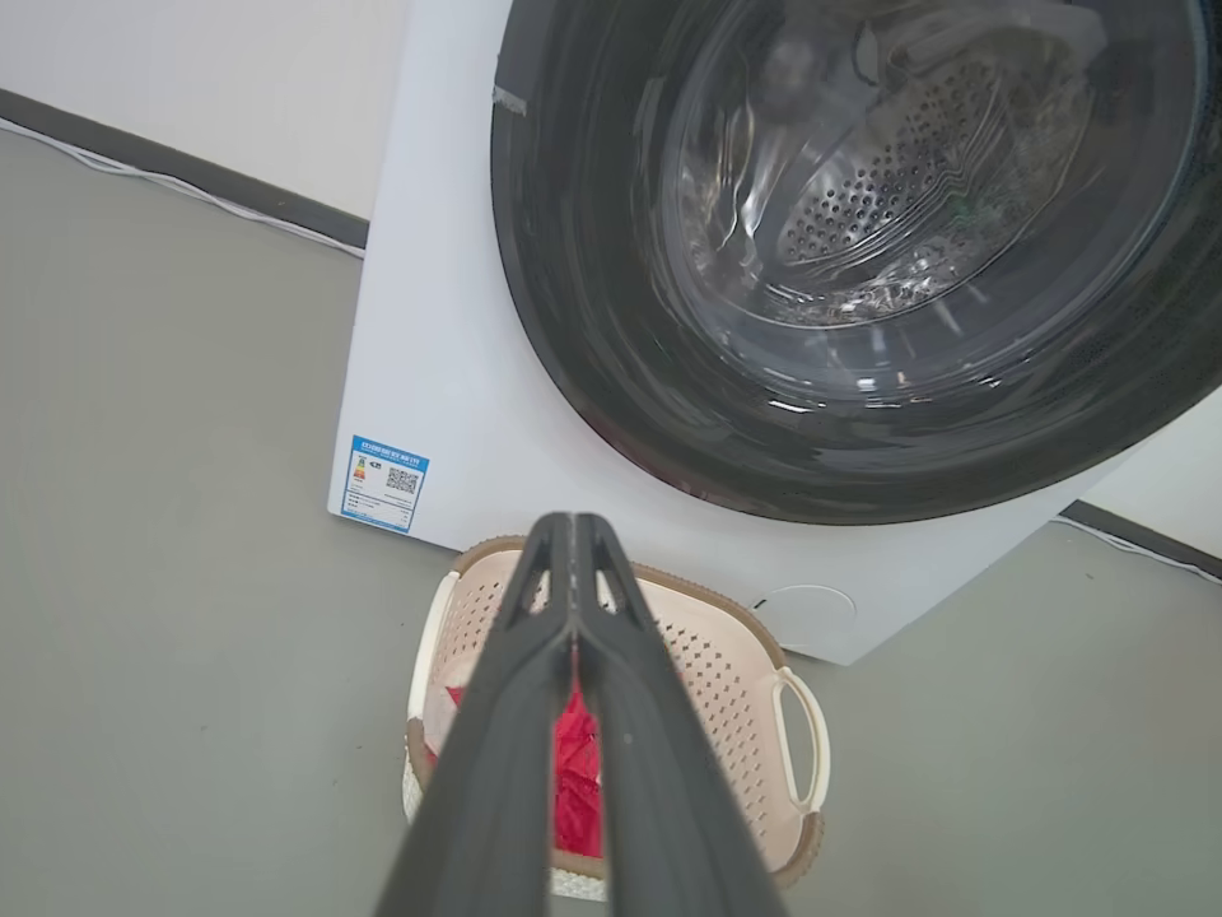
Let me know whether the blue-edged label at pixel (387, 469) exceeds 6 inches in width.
no
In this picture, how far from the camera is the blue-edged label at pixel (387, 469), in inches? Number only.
22.1
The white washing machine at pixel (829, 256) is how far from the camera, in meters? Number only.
0.448
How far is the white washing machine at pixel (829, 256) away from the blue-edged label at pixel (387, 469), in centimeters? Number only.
40.3
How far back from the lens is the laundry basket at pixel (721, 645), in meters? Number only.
0.559
